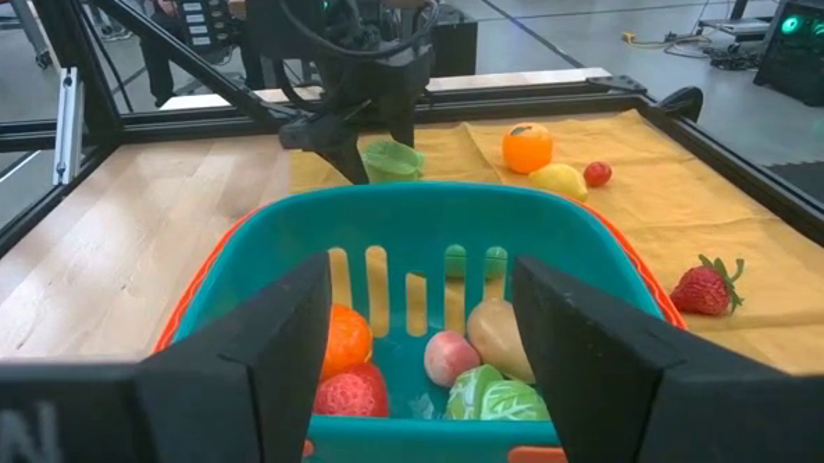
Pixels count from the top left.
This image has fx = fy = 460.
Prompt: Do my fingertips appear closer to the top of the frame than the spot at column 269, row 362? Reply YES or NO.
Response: YES

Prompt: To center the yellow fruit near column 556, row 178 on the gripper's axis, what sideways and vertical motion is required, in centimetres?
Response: right 15.3 centimetres, down 6.2 centimetres

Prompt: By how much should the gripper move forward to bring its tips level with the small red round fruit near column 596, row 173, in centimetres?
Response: 34.3 centimetres

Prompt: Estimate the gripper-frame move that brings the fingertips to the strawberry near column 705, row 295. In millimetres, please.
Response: right 214 millimetres, down 106 millimetres, forward 174 millimetres

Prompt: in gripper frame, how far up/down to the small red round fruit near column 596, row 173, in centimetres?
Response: down 6.6 centimetres

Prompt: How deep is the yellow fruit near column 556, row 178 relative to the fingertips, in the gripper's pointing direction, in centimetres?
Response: 30.7 centimetres

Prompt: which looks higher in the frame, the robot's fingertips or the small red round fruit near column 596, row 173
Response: the small red round fruit near column 596, row 173

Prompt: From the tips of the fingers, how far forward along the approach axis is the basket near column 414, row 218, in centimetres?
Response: 17.5 centimetres

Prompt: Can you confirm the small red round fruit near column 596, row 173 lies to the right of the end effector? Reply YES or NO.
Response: YES

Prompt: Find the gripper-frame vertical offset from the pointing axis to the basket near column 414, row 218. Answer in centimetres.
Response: down 5.0 centimetres

